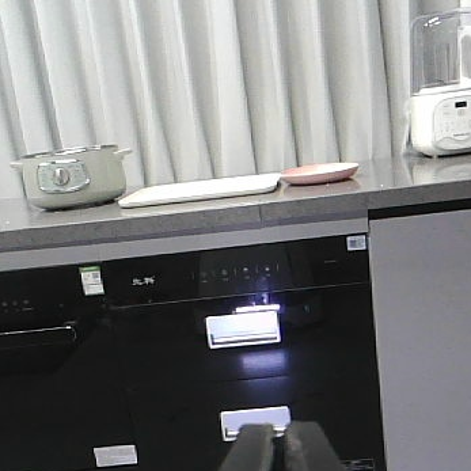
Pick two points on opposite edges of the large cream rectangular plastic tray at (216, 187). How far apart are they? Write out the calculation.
Physical size ≈ 38.2 cm
Edge pixels: (120, 199), (277, 181)
Apparent size = √((277 - 120)² + (199 - 181)²) = 158 px
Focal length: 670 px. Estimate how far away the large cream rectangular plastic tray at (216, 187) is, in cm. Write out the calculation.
Depth = focal length · physical size / apparent size = 670 · 38.2 / 158 = 162.0 cm
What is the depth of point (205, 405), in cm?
158.5
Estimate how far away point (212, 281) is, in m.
1.488
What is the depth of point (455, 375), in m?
1.535
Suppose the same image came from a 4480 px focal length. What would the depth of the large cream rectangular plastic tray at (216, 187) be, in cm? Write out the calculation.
Depth = focal length · physical size / apparent size = 4480 · 38.2 / 158 = 1083.1 cm
